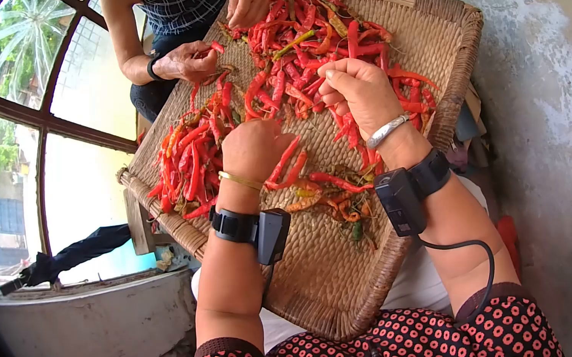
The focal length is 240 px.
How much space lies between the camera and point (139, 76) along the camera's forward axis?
1.435 ft

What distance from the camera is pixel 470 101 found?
1.491 feet

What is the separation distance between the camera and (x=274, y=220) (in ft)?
0.884

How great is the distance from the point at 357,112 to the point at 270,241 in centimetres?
17.5

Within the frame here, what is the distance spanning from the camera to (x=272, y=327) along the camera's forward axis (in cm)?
41.2

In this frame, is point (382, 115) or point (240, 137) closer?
point (382, 115)

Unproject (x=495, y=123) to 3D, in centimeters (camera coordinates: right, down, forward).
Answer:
(58.0, -14.3, 44.3)

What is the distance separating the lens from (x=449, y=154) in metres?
0.480

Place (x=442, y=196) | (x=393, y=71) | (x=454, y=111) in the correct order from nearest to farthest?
(x=442, y=196) → (x=454, y=111) → (x=393, y=71)

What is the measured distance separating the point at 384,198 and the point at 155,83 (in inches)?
22.65

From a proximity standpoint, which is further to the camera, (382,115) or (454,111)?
(454,111)

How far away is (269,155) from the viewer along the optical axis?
299mm

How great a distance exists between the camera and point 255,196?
0.285 meters

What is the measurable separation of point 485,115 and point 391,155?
0.558m

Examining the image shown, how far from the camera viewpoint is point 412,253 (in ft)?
1.018

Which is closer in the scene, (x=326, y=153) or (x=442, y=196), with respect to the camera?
(x=442, y=196)

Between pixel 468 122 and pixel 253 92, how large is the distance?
533 millimetres

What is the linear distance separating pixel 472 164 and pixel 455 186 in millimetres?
551

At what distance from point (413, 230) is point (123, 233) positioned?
1.000 m

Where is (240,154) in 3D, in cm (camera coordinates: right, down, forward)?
(-5.7, -3.0, 28.9)

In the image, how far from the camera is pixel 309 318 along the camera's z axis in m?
0.279

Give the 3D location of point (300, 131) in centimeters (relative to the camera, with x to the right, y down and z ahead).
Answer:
(2.5, -8.4, 41.0)

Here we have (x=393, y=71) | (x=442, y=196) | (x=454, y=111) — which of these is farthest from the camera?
(x=393, y=71)
